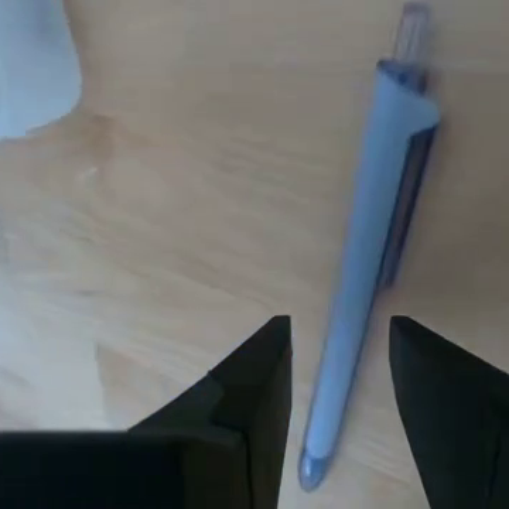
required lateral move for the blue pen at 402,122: right
